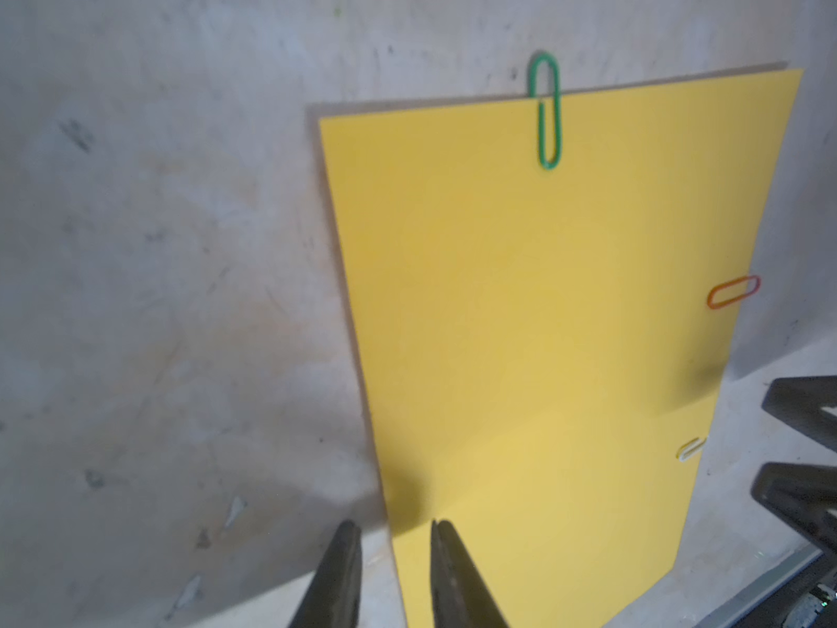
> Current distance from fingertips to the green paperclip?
I estimate 11.1 centimetres.
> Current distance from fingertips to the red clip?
I estimate 15.2 centimetres.
